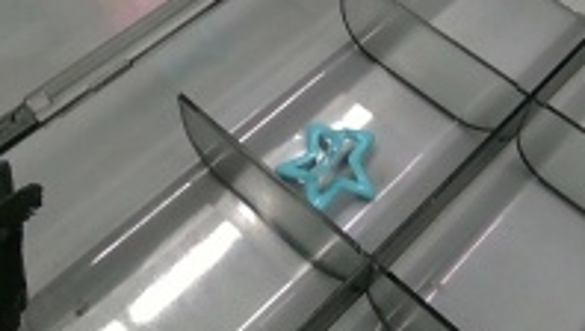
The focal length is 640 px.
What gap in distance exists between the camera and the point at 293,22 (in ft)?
0.578

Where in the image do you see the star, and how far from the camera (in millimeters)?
[329,164], 167 millimeters

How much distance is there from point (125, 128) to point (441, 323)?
83 millimetres

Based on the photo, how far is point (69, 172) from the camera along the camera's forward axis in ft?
0.474

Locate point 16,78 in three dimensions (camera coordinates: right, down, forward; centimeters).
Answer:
(-8.0, -2.5, 18.5)

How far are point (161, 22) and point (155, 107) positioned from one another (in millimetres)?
25

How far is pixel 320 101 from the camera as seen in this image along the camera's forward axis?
0.181 meters

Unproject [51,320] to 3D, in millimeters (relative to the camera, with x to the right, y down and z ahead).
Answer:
(-56, 36, 147)

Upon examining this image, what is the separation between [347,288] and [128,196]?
6.5cm

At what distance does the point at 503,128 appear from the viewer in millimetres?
151

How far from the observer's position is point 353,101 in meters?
0.182

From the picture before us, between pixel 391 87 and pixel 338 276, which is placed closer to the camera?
pixel 338 276

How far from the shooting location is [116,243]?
158mm

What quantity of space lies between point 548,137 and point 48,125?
0.115 m

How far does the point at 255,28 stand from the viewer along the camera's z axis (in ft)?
0.537

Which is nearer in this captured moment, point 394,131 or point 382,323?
point 382,323

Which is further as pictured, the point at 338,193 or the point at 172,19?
the point at 338,193

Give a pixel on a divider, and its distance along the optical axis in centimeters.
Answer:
[488, 101], 16.6 centimeters

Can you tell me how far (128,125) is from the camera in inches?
5.95
